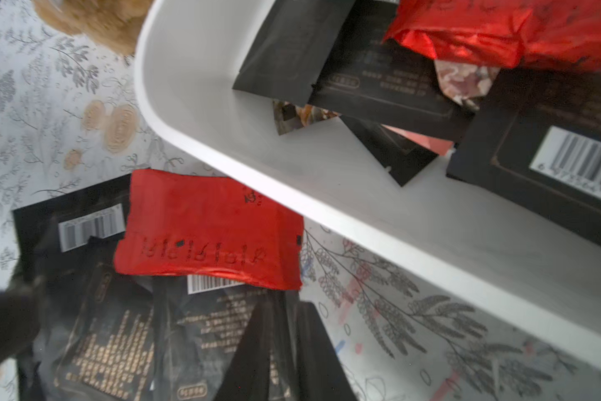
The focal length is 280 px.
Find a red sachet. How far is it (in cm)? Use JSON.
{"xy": [202, 225], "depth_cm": 14.3}
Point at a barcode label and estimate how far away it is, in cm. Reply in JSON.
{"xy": [102, 223], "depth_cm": 16.4}
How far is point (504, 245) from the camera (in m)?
0.115
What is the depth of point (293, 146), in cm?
16.1
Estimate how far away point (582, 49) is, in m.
0.084
